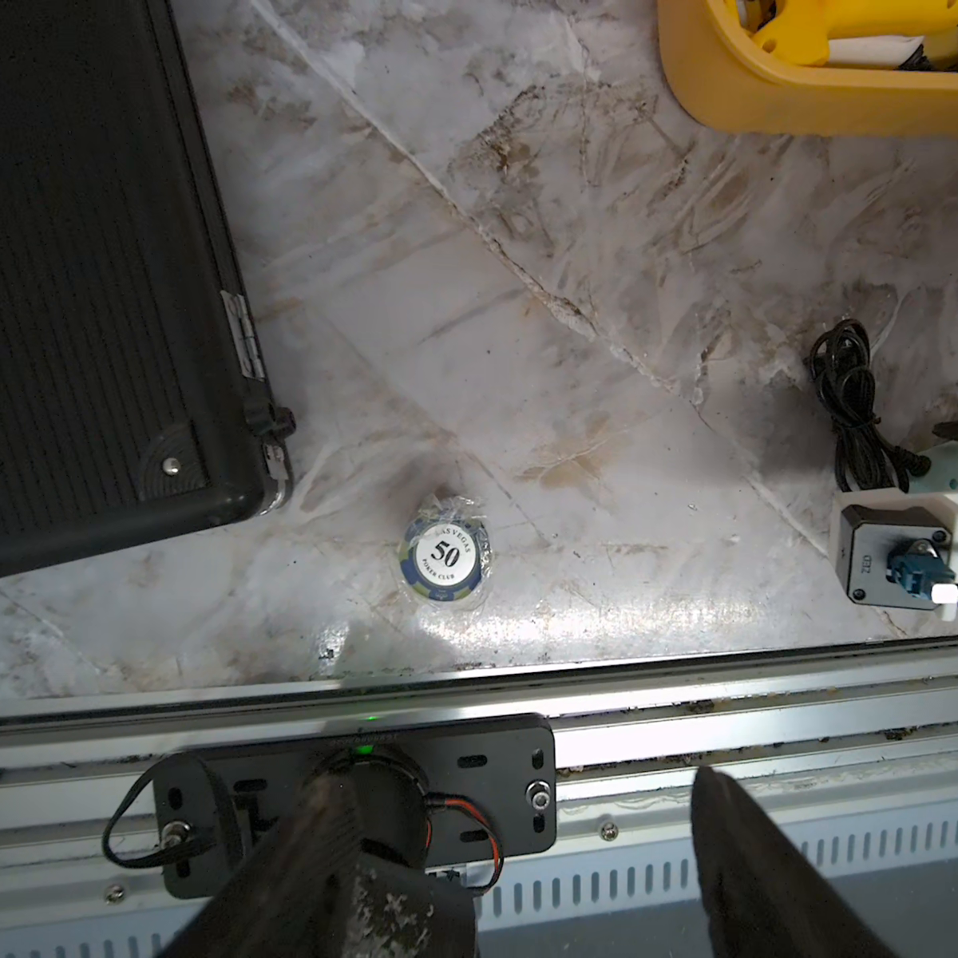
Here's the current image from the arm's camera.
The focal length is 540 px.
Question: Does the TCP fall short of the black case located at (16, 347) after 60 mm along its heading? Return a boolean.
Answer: True

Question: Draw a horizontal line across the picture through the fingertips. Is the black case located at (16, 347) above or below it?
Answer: Above

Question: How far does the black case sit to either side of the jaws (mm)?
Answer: left by 175

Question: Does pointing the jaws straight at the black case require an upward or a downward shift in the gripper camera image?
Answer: up

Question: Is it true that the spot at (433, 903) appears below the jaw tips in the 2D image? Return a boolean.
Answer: True

